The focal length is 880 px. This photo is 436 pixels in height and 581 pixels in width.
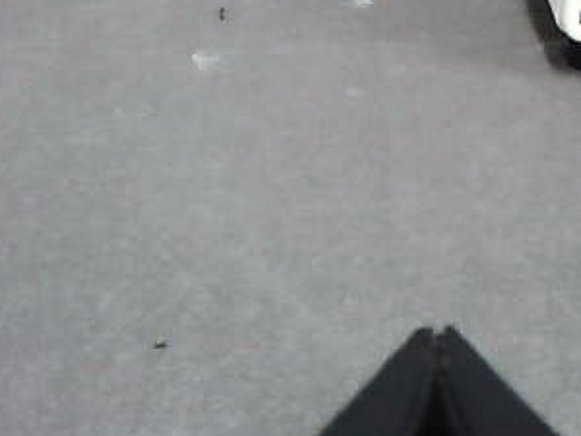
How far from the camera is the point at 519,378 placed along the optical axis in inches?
10.27

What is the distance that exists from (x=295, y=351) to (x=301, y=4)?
0.825 ft

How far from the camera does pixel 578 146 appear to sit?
35.5cm

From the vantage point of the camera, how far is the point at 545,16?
451 millimetres

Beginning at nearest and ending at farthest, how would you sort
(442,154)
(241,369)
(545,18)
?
(241,369), (442,154), (545,18)

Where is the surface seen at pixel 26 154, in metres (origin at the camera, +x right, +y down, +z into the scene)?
(-0.104, -0.026, 0.375)

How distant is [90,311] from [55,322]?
11 mm

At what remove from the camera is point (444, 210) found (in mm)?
328

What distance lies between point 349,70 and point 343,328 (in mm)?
169

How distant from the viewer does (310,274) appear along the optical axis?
1.001 feet

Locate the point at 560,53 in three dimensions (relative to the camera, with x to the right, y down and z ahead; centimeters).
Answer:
(13.3, -8.2, 42.0)

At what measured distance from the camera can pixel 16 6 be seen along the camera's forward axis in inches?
19.15

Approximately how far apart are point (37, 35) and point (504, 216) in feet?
0.852

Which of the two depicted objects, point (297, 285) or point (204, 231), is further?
point (204, 231)

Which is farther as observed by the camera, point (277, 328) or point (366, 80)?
point (366, 80)

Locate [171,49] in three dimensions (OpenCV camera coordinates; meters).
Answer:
(-0.057, -0.082, 0.440)

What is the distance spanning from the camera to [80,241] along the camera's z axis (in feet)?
1.076

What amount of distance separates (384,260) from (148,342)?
0.082 metres

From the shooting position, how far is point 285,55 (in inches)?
16.98

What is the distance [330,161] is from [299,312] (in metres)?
0.086

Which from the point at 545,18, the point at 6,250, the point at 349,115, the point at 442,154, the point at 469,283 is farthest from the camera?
the point at 545,18

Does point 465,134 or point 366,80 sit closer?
point 465,134

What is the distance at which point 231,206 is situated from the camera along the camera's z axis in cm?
33.9
